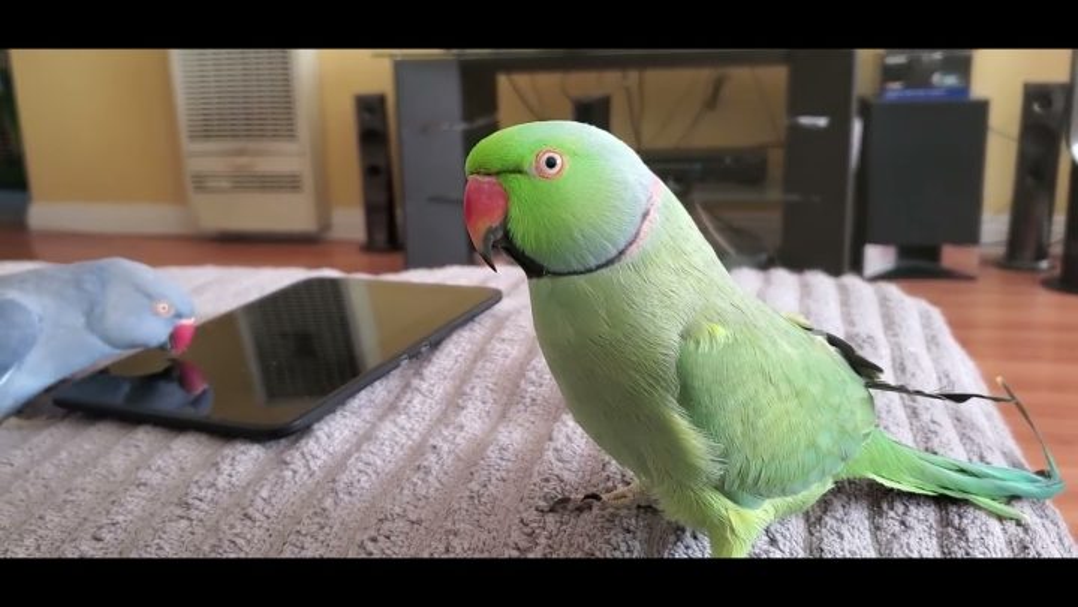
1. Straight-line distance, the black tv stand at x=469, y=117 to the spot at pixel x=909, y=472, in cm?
243
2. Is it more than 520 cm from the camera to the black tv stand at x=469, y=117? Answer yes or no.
No
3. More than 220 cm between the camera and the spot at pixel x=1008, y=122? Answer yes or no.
Yes
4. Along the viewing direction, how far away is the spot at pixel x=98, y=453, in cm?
177
